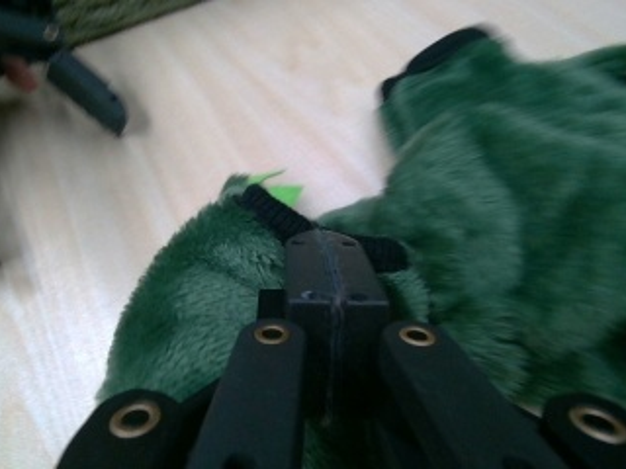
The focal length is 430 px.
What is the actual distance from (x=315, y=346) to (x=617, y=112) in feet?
0.458

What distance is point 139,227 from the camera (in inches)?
6.89

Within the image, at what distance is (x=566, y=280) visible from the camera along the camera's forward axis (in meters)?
0.122

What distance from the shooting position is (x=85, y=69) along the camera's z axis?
0.596ft

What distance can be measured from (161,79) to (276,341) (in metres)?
0.204

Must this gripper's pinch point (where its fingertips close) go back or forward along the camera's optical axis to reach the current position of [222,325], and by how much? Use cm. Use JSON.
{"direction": "back", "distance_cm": 2.3}

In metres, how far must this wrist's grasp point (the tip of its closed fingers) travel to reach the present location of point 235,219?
0.023

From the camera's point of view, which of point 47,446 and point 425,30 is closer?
point 47,446

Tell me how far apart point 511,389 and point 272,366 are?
0.068m

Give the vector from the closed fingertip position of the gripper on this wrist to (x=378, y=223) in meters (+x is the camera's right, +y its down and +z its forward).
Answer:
(0.019, -0.010, 0.011)

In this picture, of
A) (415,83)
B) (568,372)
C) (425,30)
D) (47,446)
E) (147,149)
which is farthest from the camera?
(425,30)

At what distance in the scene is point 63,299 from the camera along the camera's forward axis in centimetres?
15.9

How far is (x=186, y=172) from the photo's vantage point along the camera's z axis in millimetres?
190

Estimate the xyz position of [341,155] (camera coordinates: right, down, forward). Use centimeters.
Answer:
(1.2, -3.5, 18.9)

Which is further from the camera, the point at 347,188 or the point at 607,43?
the point at 607,43

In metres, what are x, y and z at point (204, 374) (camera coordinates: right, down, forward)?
(-0.022, 0.028, 0.084)

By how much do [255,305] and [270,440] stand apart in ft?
0.151

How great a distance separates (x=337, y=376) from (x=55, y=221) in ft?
0.522

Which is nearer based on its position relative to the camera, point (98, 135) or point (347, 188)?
point (347, 188)

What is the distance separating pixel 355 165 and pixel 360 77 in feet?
0.189

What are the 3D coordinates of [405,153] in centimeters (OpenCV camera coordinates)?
(2.9, -2.6, 14.0)

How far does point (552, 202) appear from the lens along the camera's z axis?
0.126 metres

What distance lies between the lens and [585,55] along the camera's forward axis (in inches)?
7.34

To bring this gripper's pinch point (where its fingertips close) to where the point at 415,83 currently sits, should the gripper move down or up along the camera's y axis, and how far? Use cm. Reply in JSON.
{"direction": "up", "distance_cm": 6.5}

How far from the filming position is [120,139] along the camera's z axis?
0.204 meters

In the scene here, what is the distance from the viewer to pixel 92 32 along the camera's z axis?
9.53 inches

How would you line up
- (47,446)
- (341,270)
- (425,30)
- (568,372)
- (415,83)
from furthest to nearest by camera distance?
(425,30) > (415,83) > (47,446) > (568,372) > (341,270)
